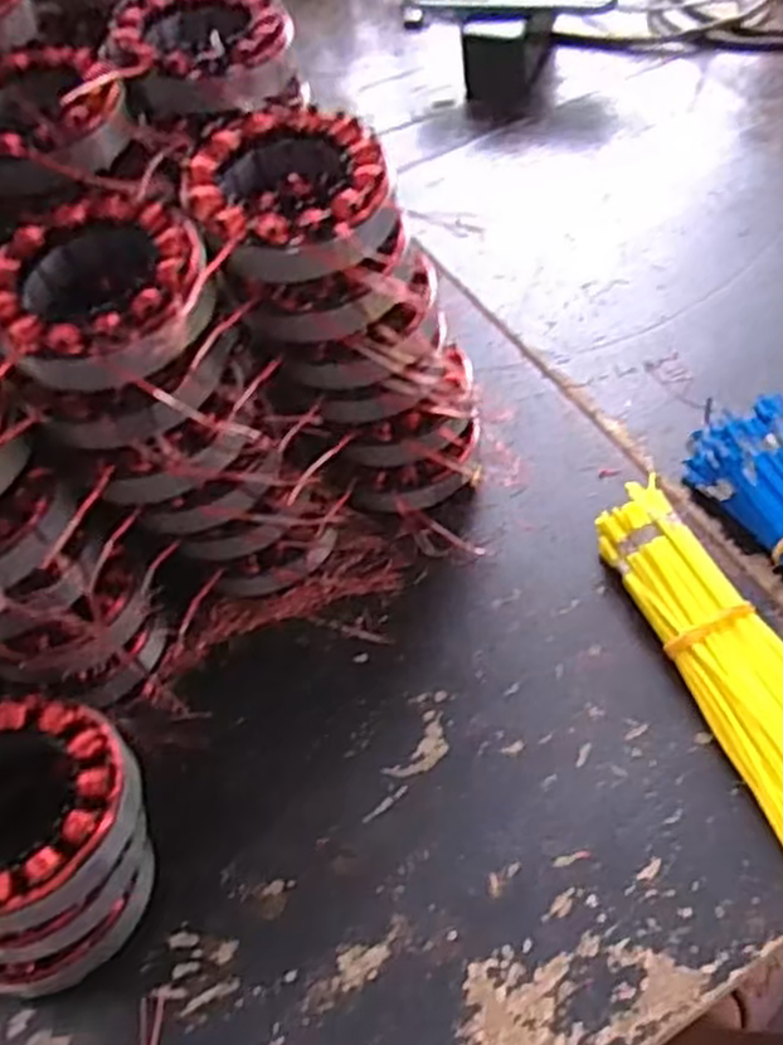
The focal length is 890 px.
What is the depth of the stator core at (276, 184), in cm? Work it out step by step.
Edges: (182, 199), (396, 199)
Actual size ≈ 9.3 cm
Size in the image = 396 - 182 = 214 px
Depth = focal length · actual size / size in the image = 890 · 9.3 / 214 = 38.7 cm
